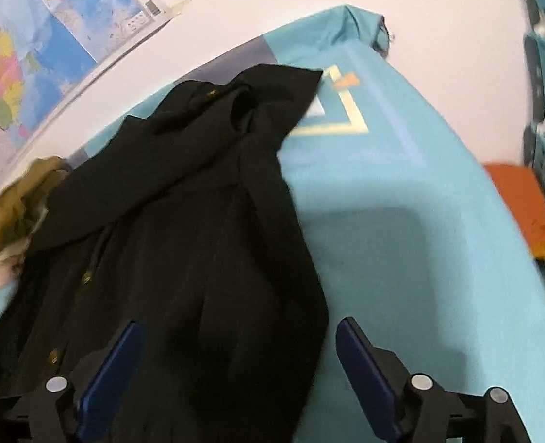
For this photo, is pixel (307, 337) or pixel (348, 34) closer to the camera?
Pixel (307, 337)
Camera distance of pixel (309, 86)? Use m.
0.284 m
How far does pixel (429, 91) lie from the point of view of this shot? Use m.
0.475 m
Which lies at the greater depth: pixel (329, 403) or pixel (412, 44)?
Pixel (412, 44)
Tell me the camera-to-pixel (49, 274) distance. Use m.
0.315 m
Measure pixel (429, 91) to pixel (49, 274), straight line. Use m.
0.691 m
